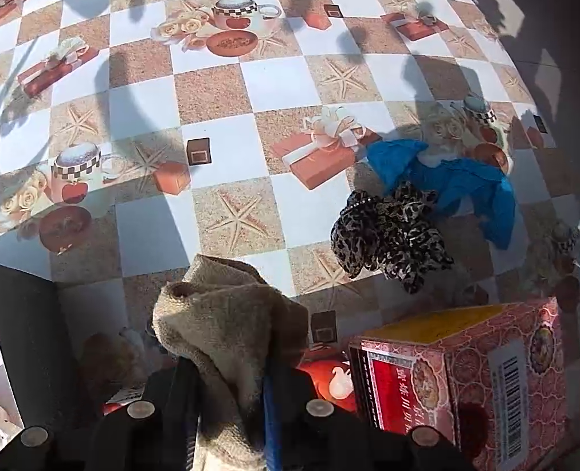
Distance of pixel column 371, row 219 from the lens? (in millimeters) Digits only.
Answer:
265
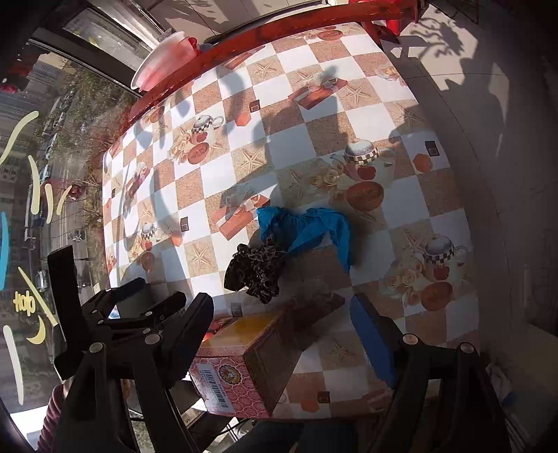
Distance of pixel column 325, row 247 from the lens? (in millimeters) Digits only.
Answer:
289
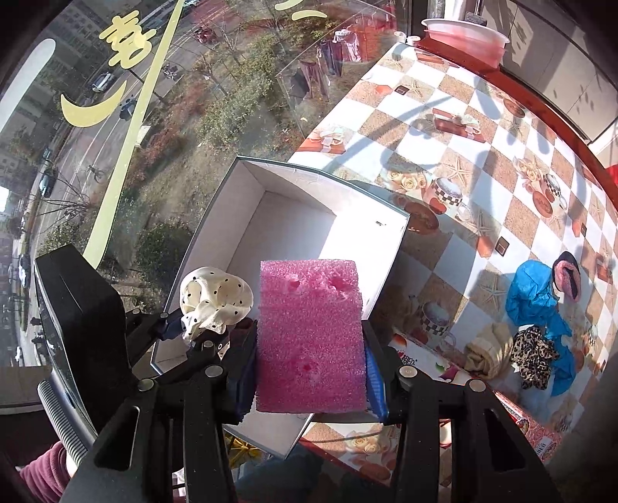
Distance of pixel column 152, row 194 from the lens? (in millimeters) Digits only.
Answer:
1318
